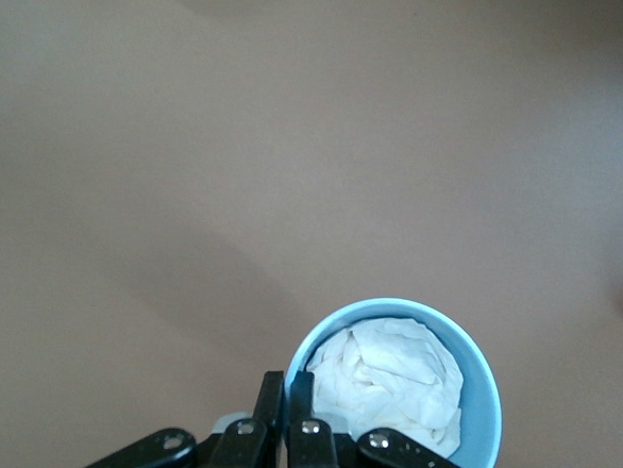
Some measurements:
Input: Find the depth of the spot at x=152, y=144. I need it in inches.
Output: The spot at x=152, y=144 sits 14.2in from the camera.
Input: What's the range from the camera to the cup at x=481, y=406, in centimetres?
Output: The distance from the camera to the cup at x=481, y=406 is 15.9cm.
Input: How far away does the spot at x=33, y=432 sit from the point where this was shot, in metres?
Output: The spot at x=33, y=432 has a depth from the camera of 0.334m.
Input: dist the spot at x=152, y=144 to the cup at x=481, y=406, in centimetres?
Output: The actual distance between the spot at x=152, y=144 and the cup at x=481, y=406 is close to 32.3cm.
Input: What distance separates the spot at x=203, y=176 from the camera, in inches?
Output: Measured from the camera, the spot at x=203, y=176 is 13.9in away.
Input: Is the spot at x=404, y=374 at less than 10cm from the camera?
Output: no
